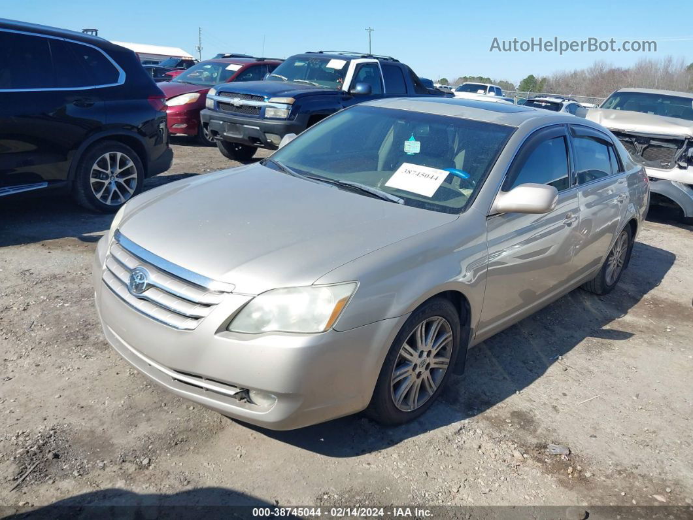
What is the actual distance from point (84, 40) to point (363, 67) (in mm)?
5019

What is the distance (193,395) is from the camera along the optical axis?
9.11 ft

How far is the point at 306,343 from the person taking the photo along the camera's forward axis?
102 inches

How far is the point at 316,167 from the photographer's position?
13.5 feet

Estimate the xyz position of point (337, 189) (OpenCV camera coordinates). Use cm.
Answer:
(-6, -44, 374)

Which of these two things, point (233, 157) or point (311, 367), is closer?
point (311, 367)

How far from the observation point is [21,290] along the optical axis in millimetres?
4524

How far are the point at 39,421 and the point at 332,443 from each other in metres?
1.47

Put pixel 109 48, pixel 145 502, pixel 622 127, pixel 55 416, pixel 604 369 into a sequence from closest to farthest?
pixel 145 502 < pixel 55 416 < pixel 604 369 < pixel 109 48 < pixel 622 127

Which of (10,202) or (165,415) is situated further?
(10,202)

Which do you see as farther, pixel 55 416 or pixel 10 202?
pixel 10 202

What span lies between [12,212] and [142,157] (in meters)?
1.45

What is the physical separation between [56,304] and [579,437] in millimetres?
3578

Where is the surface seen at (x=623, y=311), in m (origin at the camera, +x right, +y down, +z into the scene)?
(2.48, 0.46, 5.42)

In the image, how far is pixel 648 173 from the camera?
26.8 feet

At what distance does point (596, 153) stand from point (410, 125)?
5.81ft

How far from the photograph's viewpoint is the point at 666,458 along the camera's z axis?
329cm

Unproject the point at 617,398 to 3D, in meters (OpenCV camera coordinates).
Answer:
(1.74, 0.89, 3.88)

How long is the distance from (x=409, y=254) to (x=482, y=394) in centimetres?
123

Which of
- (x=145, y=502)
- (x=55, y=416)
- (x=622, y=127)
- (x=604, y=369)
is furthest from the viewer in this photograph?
(x=622, y=127)

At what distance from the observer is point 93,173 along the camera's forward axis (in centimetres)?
629

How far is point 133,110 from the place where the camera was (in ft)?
21.3

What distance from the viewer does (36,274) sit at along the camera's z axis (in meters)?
4.84
